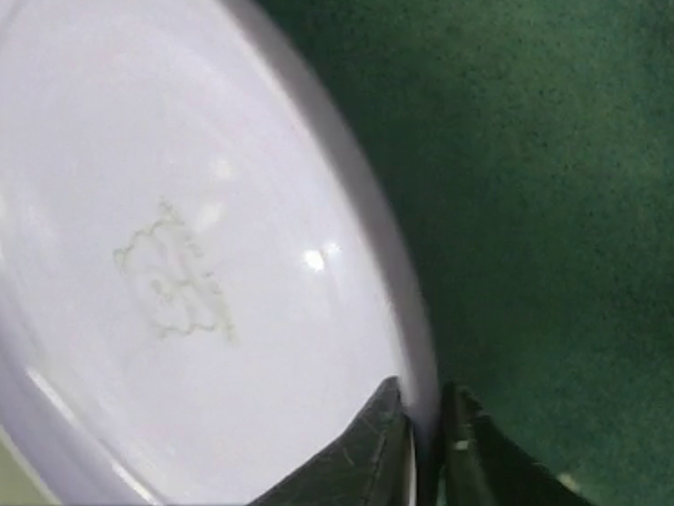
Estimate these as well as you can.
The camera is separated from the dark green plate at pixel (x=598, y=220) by 16 centimeters.
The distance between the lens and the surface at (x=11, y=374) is 25 centimeters.
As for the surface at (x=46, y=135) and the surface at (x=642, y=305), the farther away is the surface at (x=46, y=135).
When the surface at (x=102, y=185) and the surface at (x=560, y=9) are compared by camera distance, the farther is the surface at (x=102, y=185).
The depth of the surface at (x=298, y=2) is 20 centimeters.
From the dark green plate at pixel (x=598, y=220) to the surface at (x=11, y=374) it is 20 centimeters.
